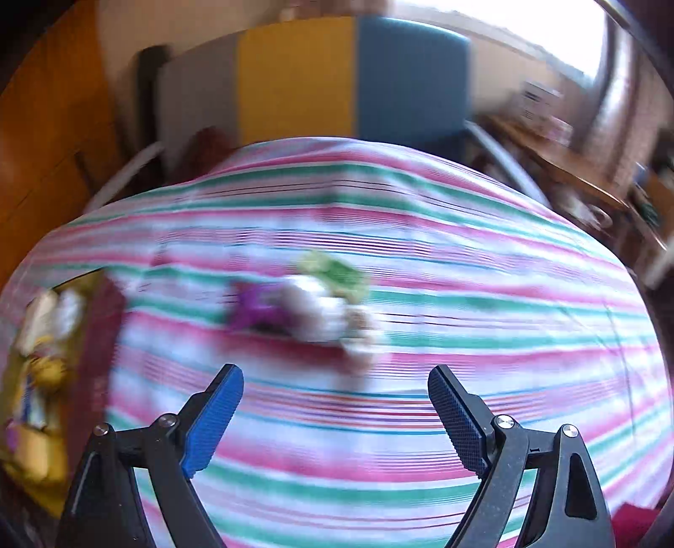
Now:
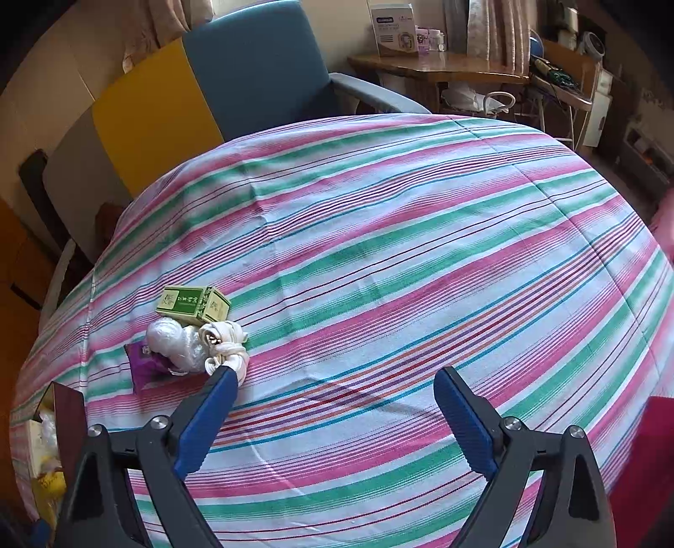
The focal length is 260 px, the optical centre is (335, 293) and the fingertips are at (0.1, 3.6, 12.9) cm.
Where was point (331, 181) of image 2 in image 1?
[473, 232]
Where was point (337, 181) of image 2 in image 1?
[478, 235]
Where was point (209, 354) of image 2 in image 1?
[347, 334]
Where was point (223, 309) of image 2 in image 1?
[363, 296]
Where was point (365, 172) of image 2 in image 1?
[500, 239]
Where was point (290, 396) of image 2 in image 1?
[409, 400]
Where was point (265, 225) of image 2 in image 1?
[415, 241]
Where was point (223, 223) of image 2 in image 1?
[371, 216]
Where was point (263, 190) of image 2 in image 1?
[418, 208]
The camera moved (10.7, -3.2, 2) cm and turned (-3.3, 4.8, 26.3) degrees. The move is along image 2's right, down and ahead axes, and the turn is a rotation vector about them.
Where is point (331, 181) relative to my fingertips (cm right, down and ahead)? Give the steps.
Match in image 1: (473, 232)
Lens distortion: too large to triangulate
Depth by eye ≈ 29.1 cm
Right of the camera ≈ -0.4 cm
Down from the camera ≈ -13.5 cm
Offset = (right, down, depth) − fingertips = (-0.4, -13.5, 29.1) − (0.1, 3.6, 12.9) = (-0.5, -17.1, 16.2) cm
Between the fingers? no
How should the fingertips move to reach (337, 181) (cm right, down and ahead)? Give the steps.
Match in image 1: (478, 235)
Lens distortion: too large to triangulate
Depth by eye ≈ 29.0 cm
Right of the camera ≈ 0.3 cm
Down from the camera ≈ -13.5 cm
Offset = (right, down, depth) − fingertips = (0.3, -13.5, 29.0) − (0.1, 3.6, 12.9) = (0.2, -17.1, 16.1) cm
Between the fingers? no
